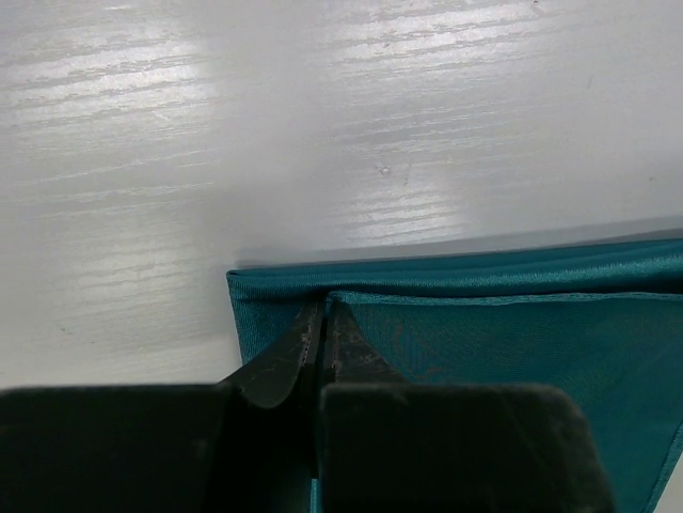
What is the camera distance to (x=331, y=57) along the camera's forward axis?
4.87 inches

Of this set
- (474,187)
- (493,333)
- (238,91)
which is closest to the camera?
(238,91)

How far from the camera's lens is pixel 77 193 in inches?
4.96

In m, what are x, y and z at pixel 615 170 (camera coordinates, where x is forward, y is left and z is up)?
(0.160, -0.105, 0.036)

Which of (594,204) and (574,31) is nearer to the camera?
(574,31)

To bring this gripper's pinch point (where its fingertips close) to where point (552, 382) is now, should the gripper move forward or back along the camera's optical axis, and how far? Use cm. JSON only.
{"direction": "forward", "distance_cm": 5.0}

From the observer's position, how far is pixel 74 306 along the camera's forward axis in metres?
0.14

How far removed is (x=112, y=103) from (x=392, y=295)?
108 mm

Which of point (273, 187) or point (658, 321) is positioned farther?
point (658, 321)

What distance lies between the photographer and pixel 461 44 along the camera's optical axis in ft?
0.42

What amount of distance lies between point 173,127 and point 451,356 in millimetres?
138

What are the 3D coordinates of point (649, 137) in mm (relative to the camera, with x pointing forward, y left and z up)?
(156, -115, 47)

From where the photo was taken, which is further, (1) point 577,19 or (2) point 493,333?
(2) point 493,333

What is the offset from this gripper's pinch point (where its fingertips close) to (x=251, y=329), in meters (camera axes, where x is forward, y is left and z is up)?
(0.002, 0.028, -0.008)

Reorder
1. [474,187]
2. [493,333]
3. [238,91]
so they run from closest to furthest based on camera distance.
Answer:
[238,91] → [474,187] → [493,333]

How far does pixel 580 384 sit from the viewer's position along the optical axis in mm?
203

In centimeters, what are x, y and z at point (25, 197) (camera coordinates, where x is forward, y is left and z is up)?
(12.3, 9.5, 1.9)

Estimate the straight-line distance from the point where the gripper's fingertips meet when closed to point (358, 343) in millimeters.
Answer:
51

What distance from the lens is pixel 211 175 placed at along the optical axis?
0.431ft

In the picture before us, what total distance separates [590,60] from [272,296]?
135 millimetres

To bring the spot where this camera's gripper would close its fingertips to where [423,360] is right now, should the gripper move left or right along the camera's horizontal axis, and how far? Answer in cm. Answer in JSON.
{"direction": "right", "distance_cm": 3.9}

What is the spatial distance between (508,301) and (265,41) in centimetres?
12.9

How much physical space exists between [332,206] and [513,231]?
7.3 centimetres

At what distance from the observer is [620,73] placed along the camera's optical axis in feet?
0.47

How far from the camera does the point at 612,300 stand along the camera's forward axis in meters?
0.18

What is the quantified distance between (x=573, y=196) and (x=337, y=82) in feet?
0.33

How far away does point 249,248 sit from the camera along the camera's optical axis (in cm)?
14.4
